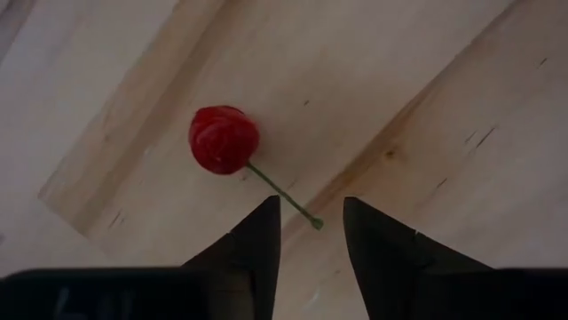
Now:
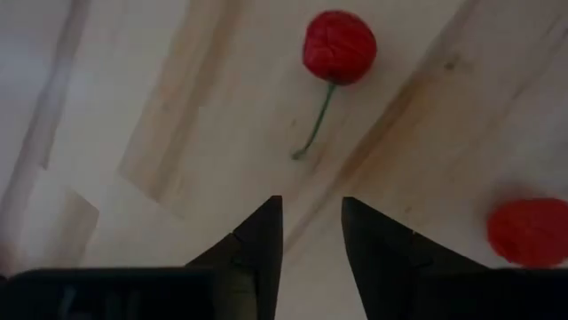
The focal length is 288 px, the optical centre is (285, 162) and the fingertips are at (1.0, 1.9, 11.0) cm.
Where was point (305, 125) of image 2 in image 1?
[256, 182]
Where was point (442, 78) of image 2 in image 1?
[384, 162]
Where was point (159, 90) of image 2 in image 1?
[102, 119]
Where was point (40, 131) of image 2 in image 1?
out of view
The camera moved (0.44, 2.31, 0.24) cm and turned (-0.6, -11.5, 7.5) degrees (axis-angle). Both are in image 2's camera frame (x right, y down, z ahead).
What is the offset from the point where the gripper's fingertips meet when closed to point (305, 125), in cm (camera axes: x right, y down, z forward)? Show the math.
Same point in image 1: (256, 182)
Lens distortion: small
Without the rotation = (256, 182) rotated by (0.6, 11.5, -7.5) degrees = (317, 179)
Disparity in y = 179 - 125 = 54 px
Pixels from centre = 179 - 162 = 17 px
Depth = (focal length × move down - pixels from centre × move ahead) / disparity = (288 × 2.31 - 17 × 0.24) / 54 = (665.28 - 4.08) / 54 = 661.2 / 54 = 12.2 cm
Right of the camera = (x - centre x) × depth / focal length = (305 - 285) × 12.2 / 288 = 0.8 cm
Down from the camera = (y - centre y) × depth / focal length = (125 - 162) × 12.2 / 288 = -1.6 cm
Offset = (right, down, depth) - fingertips = (0.8, -1.6, 12.2) - (1.0, 1.9, 11.0) = (-0.2, -3.5, 1.2) cm
Is that point where the fingertips would close? no
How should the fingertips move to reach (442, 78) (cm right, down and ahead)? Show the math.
Same point in image 1: (384, 162)
Lens distortion: small
Without the rotation = (384, 162) rotated by (0.6, 11.5, -7.5) degrees = (453, 141)
Disparity in y = 141 - 78 = 63 px
Pixels from centre = 141 - 162 = -21 px
Depth = (focal length × move down - pixels from centre × move ahead) / disparity = (288 × 2.31 - (-21) × 0.24) / 63 = (665.28 - (-5.04)) / 63 = 670.32 / 63 = 10.6 cm
Right of the camera = (x - centre x) × depth / focal length = (442 - 285) × 10.6 / 288 = 5.8 cm
Down from the camera = (y - centre y) × depth / focal length = (78 - 162) × 10.6 / 288 = -3.1 cm
Offset = (right, down, depth) - fingertips = (5.8, -3.1, 10.6) - (1.0, 1.9, 11.0) = (4.8, -5.0, -0.4) cm
Is that point where the fingertips would close? no
